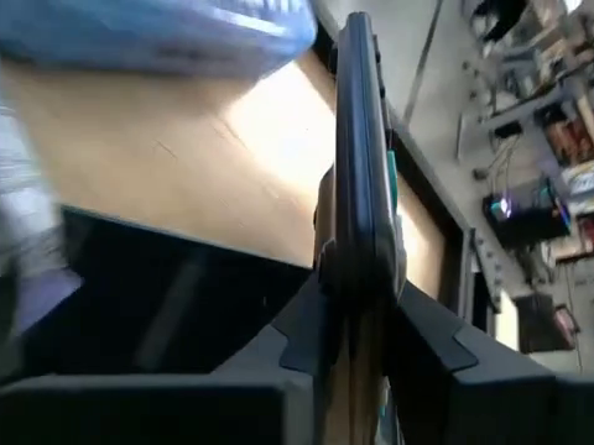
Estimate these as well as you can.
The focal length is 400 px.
Input: Seen from the camera, which is farther off, pixel (281, 174) or pixel (264, 283)?
Output: Pixel (281, 174).
Input: What depth does the camera see pixel (218, 89) at? Measure in metres.
Output: 0.207 m.
Input: Which is further off, pixel (38, 286) or pixel (240, 326)?
Output: Pixel (240, 326).
Input: Pixel (281, 174) to pixel (218, 89), how far? Measure in metres.
Output: 0.054 m.
Input: What's the distance to pixel (162, 177) from the camera position? Measure in metres.
Output: 0.169 m.
